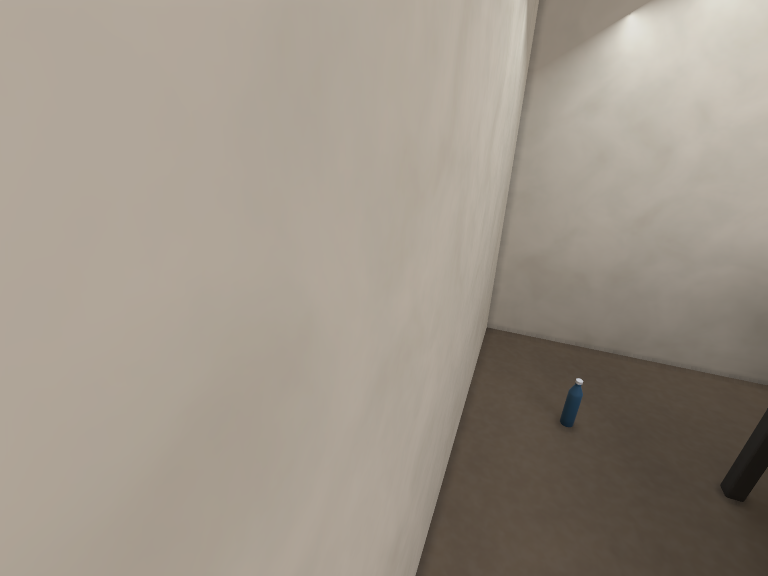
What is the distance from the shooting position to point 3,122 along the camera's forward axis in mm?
112

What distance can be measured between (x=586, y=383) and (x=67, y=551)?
265.2 cm

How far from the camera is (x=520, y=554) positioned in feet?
4.679

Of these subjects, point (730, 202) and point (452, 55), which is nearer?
point (452, 55)

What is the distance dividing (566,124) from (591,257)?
0.860m

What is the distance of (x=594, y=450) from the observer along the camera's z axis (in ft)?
6.142

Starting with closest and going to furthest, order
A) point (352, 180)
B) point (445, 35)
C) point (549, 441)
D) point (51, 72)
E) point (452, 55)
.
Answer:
1. point (51, 72)
2. point (352, 180)
3. point (445, 35)
4. point (452, 55)
5. point (549, 441)

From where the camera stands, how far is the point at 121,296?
0.511 ft

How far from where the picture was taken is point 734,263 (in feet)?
7.073

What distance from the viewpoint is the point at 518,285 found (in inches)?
106.10

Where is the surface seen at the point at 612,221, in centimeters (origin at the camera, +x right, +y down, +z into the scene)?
(143.5, -41.8, 230.4)

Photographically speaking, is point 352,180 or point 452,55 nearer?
point 352,180

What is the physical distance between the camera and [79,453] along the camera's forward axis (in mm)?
151

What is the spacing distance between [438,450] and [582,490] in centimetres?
84.9

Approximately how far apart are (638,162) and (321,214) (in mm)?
2487

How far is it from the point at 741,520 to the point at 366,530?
1918 millimetres

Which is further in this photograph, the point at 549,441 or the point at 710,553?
the point at 549,441

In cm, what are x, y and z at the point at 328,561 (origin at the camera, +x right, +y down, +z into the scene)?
(-6.9, 33.8, 45.3)

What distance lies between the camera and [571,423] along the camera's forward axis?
6.527 ft

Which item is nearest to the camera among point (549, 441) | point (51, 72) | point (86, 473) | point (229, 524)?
point (51, 72)

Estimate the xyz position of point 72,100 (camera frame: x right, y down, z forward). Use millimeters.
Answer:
(-108, -65, 128)

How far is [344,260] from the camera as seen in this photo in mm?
347

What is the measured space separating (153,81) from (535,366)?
104.76 inches
